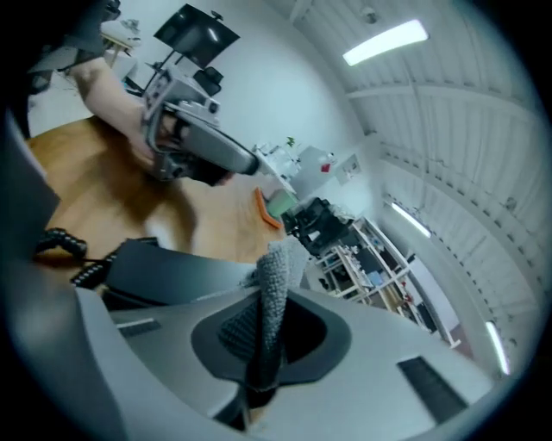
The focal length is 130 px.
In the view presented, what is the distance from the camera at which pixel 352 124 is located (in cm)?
205.8

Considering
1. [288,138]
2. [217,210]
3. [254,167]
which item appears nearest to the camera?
[254,167]

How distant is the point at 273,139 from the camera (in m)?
2.14

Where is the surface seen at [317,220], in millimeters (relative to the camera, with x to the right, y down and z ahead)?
(688, 28, 2035)

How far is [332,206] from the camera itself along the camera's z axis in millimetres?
1777

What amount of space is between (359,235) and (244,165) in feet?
12.78

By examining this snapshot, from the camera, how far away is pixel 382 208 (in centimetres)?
341.5

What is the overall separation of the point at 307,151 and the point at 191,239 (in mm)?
2565

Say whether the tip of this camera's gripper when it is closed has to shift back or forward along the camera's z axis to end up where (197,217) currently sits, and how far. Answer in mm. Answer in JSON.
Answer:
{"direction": "forward", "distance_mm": 90}

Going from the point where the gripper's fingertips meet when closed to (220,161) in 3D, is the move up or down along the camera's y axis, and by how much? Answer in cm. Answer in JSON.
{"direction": "up", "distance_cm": 11.1}

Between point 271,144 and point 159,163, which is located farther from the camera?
point 271,144

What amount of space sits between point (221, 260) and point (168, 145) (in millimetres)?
163

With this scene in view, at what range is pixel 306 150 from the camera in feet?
7.43

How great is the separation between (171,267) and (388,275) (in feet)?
11.91

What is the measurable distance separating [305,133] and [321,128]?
328 mm

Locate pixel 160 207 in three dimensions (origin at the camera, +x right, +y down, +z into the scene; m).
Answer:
(-0.159, -0.017, 0.147)

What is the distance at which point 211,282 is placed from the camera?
0.09 m

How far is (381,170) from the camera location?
268.8 centimetres

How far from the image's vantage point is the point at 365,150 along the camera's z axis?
2.38 m

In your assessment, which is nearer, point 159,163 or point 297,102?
point 159,163

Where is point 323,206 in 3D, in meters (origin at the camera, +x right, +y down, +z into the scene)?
(0.958, -0.258, 2.504)

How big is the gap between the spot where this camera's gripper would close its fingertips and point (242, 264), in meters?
0.03

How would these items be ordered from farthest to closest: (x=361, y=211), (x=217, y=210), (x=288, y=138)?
(x=361, y=211) → (x=288, y=138) → (x=217, y=210)

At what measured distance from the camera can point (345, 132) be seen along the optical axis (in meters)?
2.15

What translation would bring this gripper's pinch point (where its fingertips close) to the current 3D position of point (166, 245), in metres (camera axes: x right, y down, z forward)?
(-0.123, -0.021, 0.021)

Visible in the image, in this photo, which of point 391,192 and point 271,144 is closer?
point 271,144

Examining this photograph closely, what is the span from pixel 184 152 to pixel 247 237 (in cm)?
20.3
